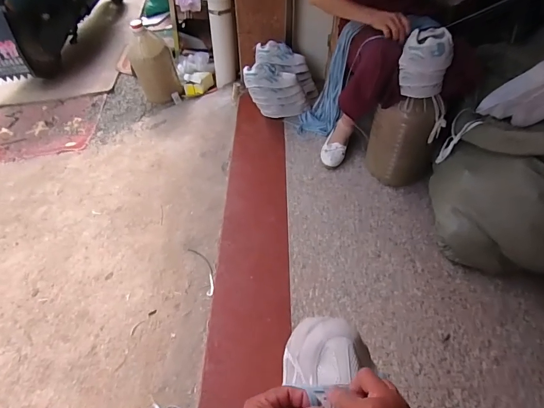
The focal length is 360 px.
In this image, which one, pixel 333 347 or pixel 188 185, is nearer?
pixel 333 347

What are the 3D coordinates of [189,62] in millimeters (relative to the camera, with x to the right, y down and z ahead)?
(-433, -740, 1891)

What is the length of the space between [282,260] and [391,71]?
0.64m

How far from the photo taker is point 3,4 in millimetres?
1636

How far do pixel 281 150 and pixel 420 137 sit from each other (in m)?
0.52

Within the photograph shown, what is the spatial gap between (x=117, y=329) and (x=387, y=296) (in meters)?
0.74

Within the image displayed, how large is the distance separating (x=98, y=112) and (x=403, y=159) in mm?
1462

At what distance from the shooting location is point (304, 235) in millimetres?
1131

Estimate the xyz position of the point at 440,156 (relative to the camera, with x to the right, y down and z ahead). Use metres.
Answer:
(0.538, -0.151, 1.153)

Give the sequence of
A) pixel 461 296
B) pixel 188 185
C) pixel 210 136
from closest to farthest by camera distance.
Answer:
1. pixel 461 296
2. pixel 188 185
3. pixel 210 136

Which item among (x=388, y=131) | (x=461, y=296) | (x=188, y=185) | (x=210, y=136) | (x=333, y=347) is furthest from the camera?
(x=210, y=136)

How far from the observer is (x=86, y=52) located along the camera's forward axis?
204.6cm

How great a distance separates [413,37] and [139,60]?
3.961 ft

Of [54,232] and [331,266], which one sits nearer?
[331,266]

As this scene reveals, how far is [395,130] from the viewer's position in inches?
45.38

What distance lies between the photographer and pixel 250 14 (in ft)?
5.04

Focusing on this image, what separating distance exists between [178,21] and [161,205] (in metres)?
1.12

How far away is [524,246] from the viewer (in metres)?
0.91

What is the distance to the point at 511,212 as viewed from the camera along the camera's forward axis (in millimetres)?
910

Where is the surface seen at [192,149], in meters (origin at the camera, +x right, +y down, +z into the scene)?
(-0.322, -0.221, 1.461)

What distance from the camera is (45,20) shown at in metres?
1.84

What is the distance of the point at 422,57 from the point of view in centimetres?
95.4
